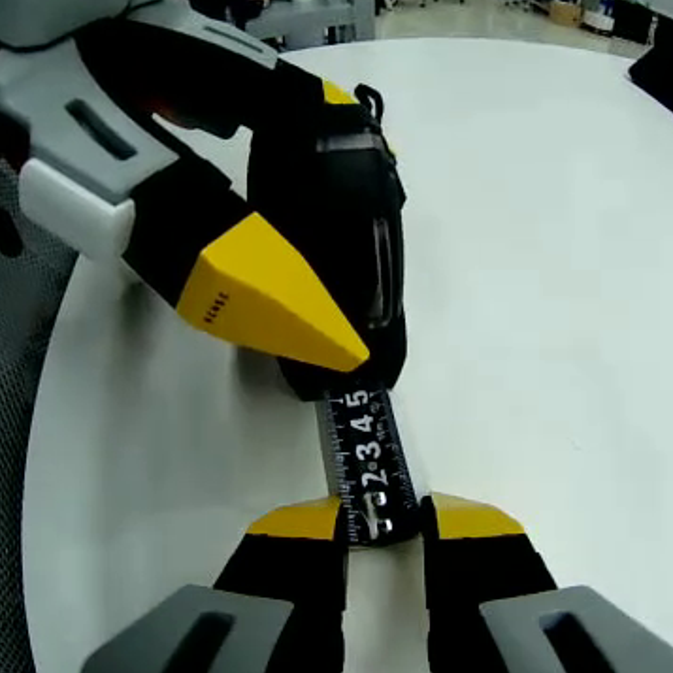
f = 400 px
Query: How wide is the tape measure, for grasping purposes in millimetres?
Result: 23
Query: Give me the range from the camera to the tape measure. Use millimetres.
Result: 118
